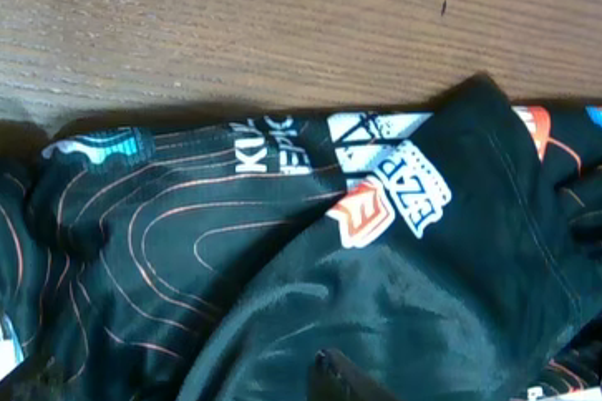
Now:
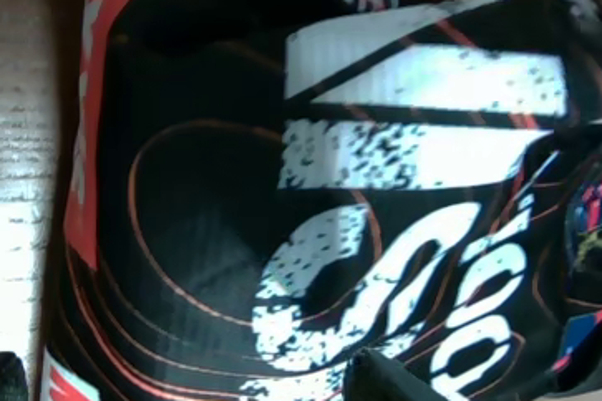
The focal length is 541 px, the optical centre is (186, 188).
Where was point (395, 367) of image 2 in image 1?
on the gripper
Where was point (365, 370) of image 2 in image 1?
on the gripper
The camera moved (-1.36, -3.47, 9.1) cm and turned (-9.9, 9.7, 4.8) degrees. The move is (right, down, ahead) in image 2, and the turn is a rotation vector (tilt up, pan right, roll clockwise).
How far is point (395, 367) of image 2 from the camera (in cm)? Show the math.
In image 1: it moves with the camera, so can't triangulate
Estimated depth ≈ 8.3 cm
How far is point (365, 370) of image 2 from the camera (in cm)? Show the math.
In image 1: it moves with the camera, so can't triangulate
Estimated depth ≈ 8.7 cm
